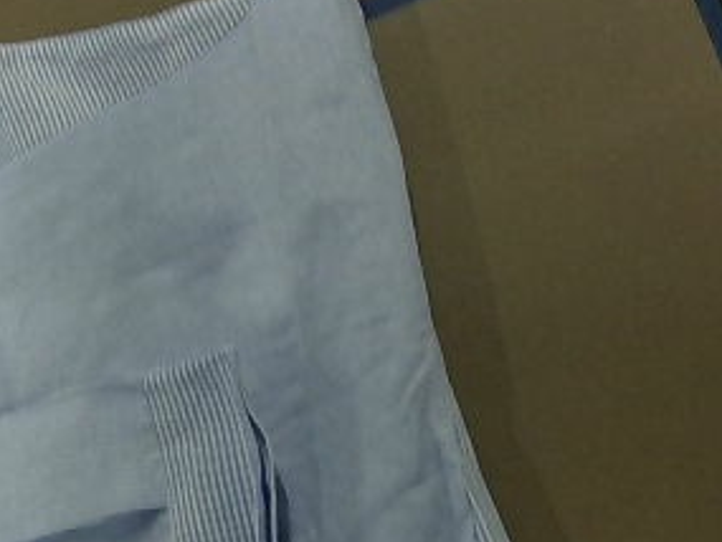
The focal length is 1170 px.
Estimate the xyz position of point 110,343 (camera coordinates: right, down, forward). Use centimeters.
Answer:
(-8.6, 2.5, 39.8)

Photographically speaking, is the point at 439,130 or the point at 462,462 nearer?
the point at 462,462

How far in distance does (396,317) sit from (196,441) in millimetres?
77

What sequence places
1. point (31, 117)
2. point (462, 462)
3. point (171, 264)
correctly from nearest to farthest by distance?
point (462, 462) < point (171, 264) < point (31, 117)

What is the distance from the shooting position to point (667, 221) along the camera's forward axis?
393 millimetres

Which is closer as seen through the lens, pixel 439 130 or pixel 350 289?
pixel 350 289

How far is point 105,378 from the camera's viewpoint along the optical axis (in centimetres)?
39.4

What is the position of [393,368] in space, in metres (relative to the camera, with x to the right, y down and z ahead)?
(0.010, 0.032, 0.382)

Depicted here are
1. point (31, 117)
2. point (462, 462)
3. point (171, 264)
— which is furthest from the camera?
point (31, 117)

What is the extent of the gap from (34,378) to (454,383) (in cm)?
14.5

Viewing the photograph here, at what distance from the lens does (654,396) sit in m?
0.381

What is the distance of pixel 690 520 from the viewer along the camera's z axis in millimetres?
371

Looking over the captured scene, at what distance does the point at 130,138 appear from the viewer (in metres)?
0.410

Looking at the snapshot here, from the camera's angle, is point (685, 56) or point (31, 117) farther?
point (31, 117)

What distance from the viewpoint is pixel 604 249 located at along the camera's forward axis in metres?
0.395

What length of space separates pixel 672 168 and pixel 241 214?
0.467 feet

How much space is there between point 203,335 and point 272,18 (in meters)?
0.114

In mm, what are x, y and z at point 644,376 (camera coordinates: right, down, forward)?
(90, 34, 383)

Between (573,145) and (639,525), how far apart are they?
126 millimetres

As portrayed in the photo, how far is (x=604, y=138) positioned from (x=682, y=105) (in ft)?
0.087

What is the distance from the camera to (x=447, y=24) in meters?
0.425

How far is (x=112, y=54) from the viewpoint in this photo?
431 mm

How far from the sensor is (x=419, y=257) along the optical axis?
406 mm
